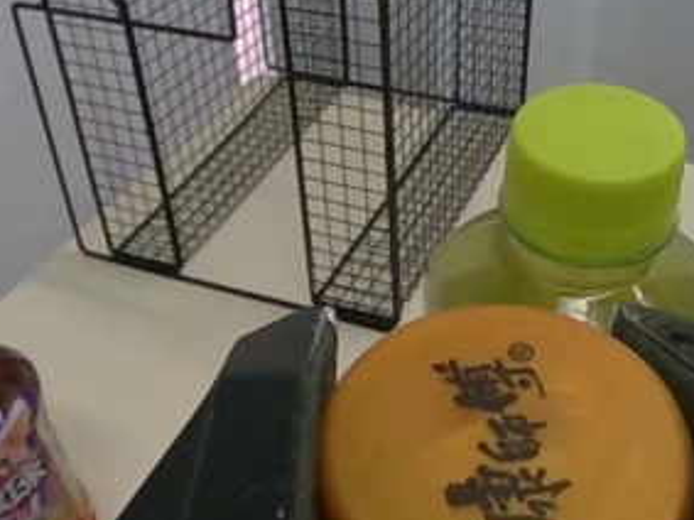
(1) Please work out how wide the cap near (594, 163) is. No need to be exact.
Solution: 3 centimeters or so.
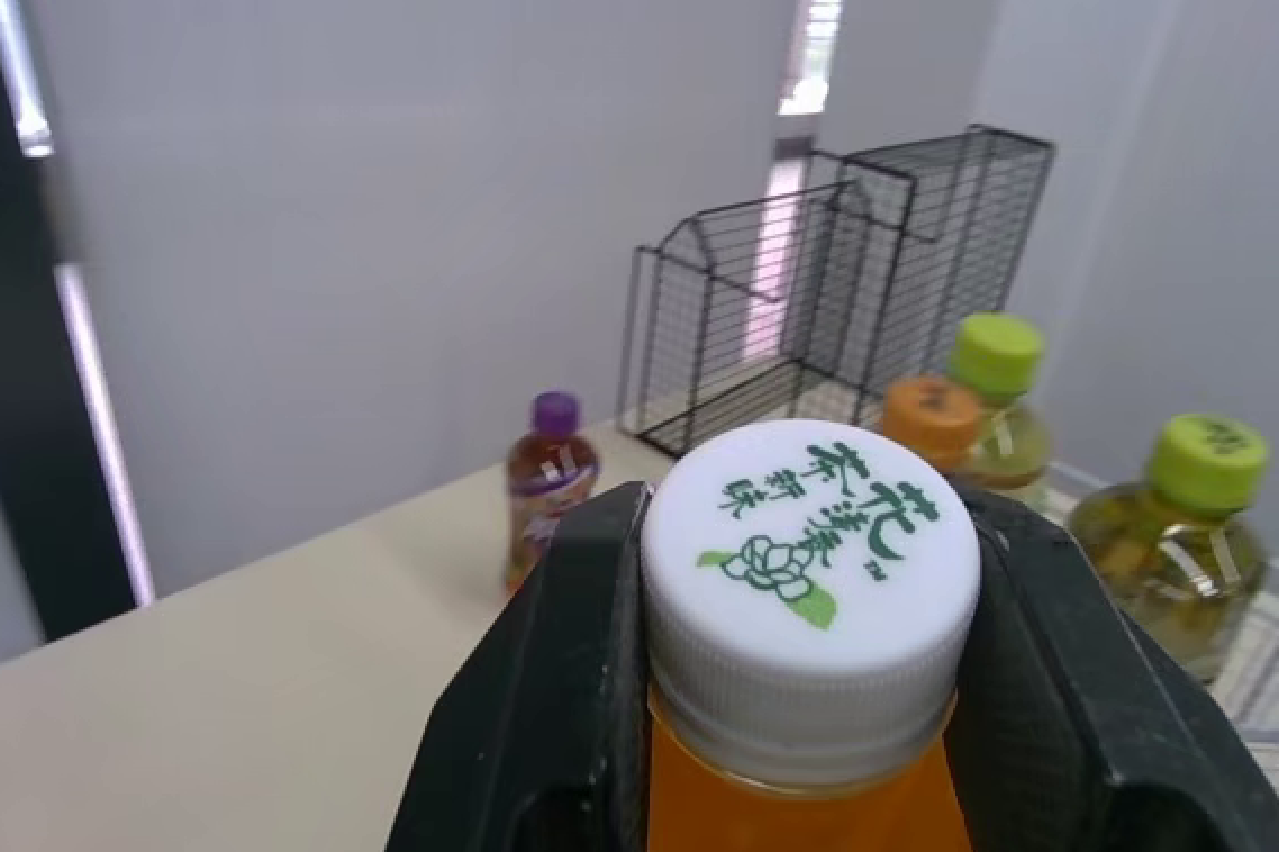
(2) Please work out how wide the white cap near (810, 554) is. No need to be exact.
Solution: 3 centimeters or so.
